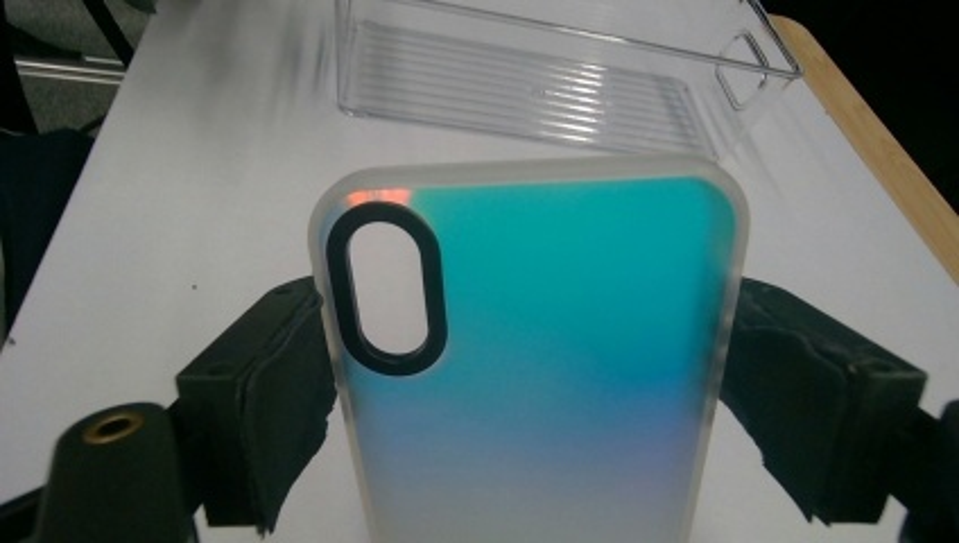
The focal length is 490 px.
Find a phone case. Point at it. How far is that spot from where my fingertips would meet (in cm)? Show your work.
Where the fingertips would meet: pixel (517, 299), depth ~ 11.2 cm
Phone case: pixel (528, 424), depth ~ 9.2 cm
Ahead = object depth - fingertip depth = 9.2 - 11.2 = -2.0 cm
Right of the fingertips ~ 0.0 cm
Down from the fingertips ~ 2.2 cm
Total distance = sqrt(ahead**2 + right**2 + down**2) = sqrt((-2.0)**2 + 0.0**2 + 2.2**2) = 3.0 cm
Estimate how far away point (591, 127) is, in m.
0.323
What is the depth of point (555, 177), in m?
0.074
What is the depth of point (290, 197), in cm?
24.2
